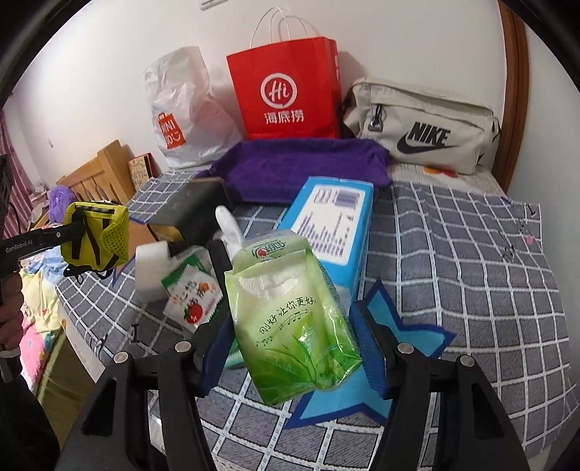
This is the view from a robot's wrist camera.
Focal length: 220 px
So which is further, point (446, 139) or the green tissue pack located at (290, 319)?
(A) point (446, 139)
(B) the green tissue pack located at (290, 319)
=> A
What depth would a depth sensor at the camera report for point (330, 343)?
(A) 5.2 cm
(B) 9.5 cm
=> B
Point (399, 170): less than 50 cm from camera?
(A) Yes
(B) No
=> A
Quick check: how far is the green tissue pack located at (290, 319) from point (467, 176)?
(A) 50.5 cm
(B) 26.7 cm
=> A
What's the distance to point (467, 176) from the camera position?
(A) 122.9 cm
(B) 36.7 cm
(C) 67.2 cm
=> B
Between point (170, 310) and point (382, 404), which is further from where the shot was taken?
(A) point (170, 310)
(B) point (382, 404)
=> A
Work out how far point (261, 363) is from the camera's viewpoint.
(A) 19.5 cm
(B) 8.9 cm
=> B
